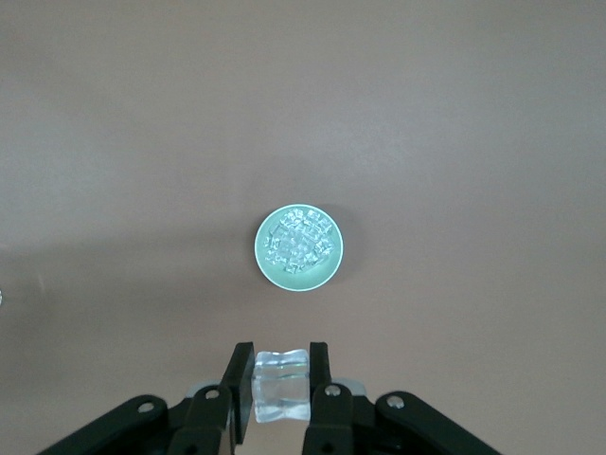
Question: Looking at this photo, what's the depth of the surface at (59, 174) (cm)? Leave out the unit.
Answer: 59.6

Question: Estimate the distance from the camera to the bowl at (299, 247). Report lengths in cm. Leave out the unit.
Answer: 58.2

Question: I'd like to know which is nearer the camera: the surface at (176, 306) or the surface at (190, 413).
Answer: surface at (190, 413)

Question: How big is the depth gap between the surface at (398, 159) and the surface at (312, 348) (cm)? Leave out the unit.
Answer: 43.7

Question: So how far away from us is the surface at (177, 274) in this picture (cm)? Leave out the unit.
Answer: 61.7

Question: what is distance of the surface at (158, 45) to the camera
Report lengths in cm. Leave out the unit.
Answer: 56.7

